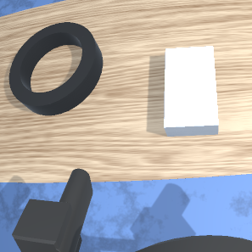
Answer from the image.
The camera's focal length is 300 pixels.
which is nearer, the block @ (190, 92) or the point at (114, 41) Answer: The closer one is the block @ (190, 92).
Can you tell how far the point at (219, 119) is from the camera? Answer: I'd say 26.2 centimetres.
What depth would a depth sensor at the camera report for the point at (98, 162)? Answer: Somewhere near 27.8 centimetres.
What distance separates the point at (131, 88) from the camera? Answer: Somewhere near 29.9 centimetres.
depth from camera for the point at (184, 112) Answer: That's 24.9 centimetres.
